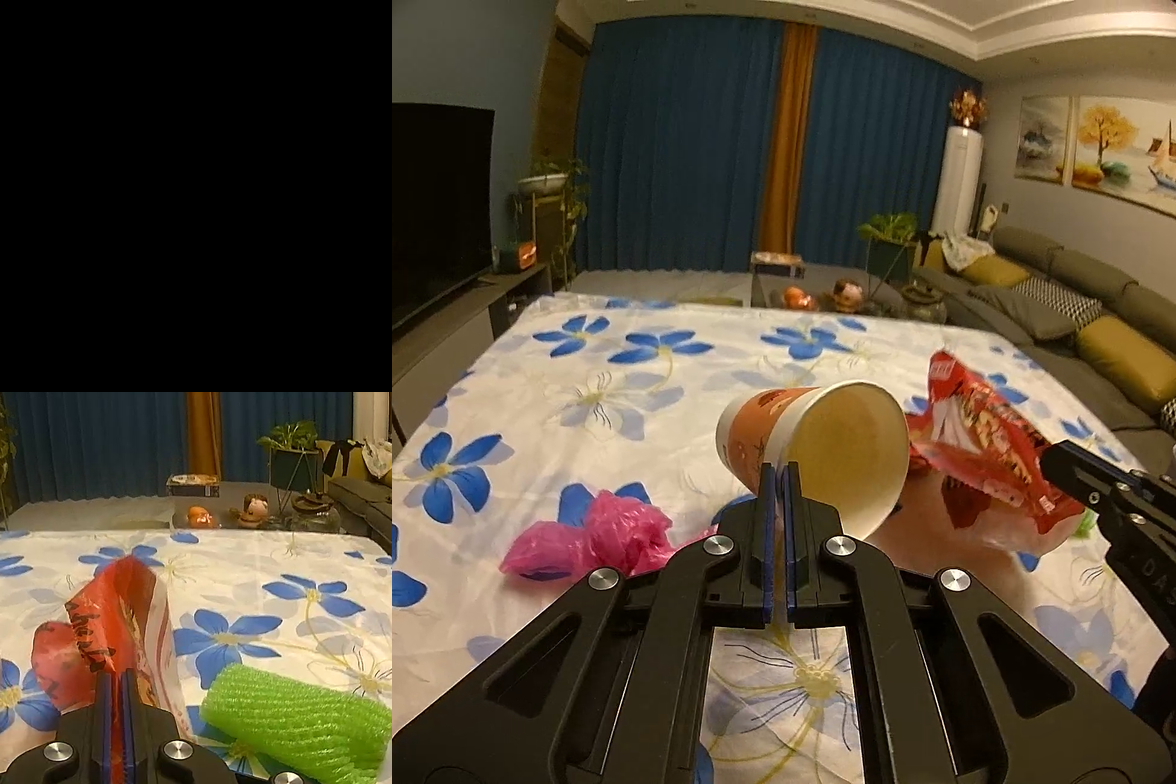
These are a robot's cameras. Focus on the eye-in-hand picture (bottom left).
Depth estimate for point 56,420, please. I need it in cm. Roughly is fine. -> 267 cm
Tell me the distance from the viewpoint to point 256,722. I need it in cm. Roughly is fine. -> 18 cm
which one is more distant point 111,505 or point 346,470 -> Point 111,505
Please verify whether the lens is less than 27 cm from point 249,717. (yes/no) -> Yes
